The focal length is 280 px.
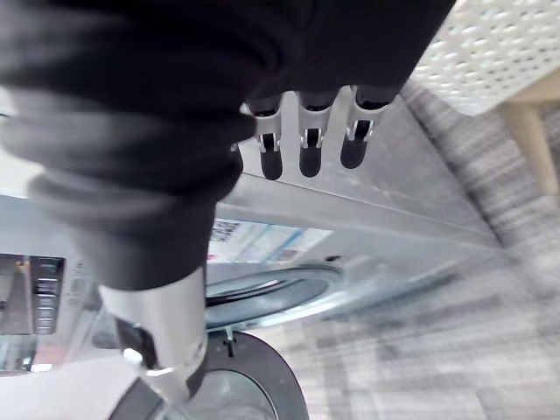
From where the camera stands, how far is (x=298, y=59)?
0.07m

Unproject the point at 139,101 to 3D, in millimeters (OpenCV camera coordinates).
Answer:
(-23, -22, 49)

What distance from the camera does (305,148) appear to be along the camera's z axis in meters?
0.18

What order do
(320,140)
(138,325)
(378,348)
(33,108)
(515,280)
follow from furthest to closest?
(378,348)
(515,280)
(320,140)
(138,325)
(33,108)

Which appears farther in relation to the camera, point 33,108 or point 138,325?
point 138,325

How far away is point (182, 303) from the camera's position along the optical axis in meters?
0.08

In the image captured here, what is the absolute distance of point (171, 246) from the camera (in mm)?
69

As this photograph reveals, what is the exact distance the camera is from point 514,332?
2.011 feet

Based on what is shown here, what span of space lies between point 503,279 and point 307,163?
2.291 feet

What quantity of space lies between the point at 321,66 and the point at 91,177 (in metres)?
0.07

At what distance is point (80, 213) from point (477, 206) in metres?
0.83

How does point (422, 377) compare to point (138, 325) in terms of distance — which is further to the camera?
point (422, 377)

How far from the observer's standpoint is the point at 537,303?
584mm

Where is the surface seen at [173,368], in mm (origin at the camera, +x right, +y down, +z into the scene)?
(-30, 48, 91)

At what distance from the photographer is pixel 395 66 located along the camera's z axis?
0.272 feet

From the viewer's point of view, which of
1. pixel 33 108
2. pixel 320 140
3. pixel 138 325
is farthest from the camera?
pixel 320 140

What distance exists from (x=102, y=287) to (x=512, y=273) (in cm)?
81.3

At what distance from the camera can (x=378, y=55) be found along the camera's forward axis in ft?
0.26

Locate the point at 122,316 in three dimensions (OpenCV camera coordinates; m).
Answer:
(-0.041, 0.026, 0.078)

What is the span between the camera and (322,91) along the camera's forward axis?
0.09 m

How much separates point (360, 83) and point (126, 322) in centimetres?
10.2

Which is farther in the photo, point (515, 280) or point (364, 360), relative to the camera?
point (364, 360)

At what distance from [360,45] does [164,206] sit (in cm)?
6.6
